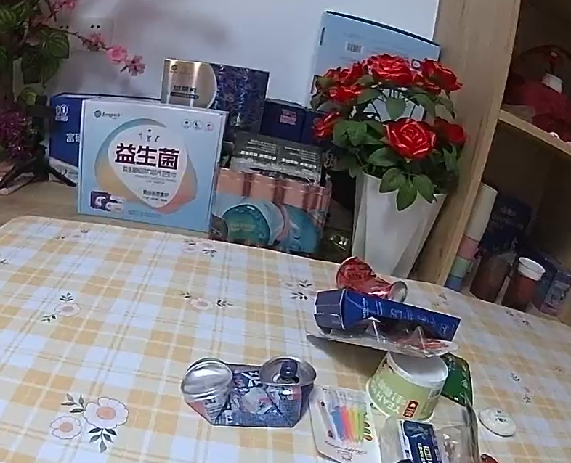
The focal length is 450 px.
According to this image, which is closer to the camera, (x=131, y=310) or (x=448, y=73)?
(x=131, y=310)

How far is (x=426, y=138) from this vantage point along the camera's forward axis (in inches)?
27.12

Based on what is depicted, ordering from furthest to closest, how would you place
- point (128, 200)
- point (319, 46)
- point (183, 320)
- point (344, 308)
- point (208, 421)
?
point (319, 46), point (128, 200), point (183, 320), point (344, 308), point (208, 421)

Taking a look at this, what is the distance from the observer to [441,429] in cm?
43.0

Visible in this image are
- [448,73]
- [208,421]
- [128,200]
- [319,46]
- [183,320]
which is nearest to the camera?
[208,421]

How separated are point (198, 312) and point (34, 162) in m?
0.724

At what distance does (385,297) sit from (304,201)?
9.48 inches

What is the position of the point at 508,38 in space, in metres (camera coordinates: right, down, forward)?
(0.400, -0.358, 0.667)

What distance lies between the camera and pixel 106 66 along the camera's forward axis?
40.18 inches

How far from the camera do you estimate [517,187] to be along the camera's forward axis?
1.112 m

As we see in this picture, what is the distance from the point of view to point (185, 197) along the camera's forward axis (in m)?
0.842

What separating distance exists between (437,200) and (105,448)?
69.7 cm

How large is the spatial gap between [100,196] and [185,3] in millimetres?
535

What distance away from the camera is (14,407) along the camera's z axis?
12.33 inches

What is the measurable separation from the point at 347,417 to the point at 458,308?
440 mm

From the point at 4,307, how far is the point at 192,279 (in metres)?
0.259

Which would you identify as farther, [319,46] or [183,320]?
[319,46]

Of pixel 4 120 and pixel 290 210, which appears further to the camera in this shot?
pixel 4 120

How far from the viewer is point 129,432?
0.329m

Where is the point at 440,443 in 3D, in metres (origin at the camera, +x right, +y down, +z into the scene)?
(0.157, 0.190, 0.377)

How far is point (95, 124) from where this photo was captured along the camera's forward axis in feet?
2.587

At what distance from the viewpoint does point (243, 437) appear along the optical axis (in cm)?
35.9

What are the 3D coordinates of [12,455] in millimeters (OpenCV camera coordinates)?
(-210, 168, 267)
